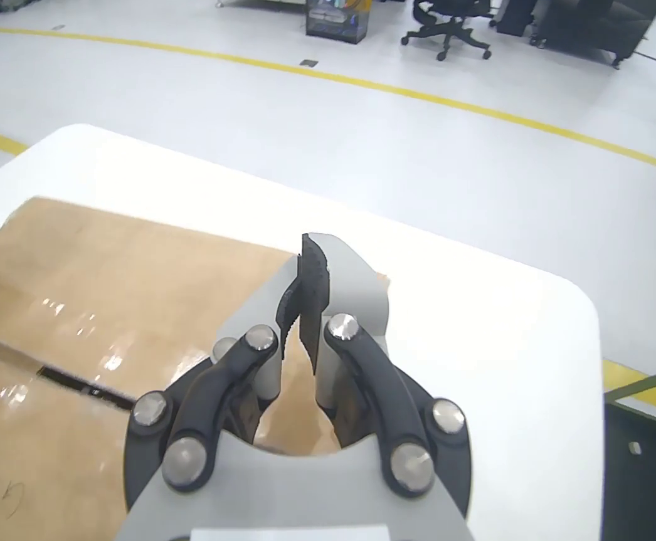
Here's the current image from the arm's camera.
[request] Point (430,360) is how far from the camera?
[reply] 0.34 m.
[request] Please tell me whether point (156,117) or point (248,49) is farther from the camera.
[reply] It's point (248,49).
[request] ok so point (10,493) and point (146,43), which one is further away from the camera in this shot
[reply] It's point (146,43).
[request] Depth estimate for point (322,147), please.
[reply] It's 1.54 m away.
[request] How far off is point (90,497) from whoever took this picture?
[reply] About 0.12 m from the camera.
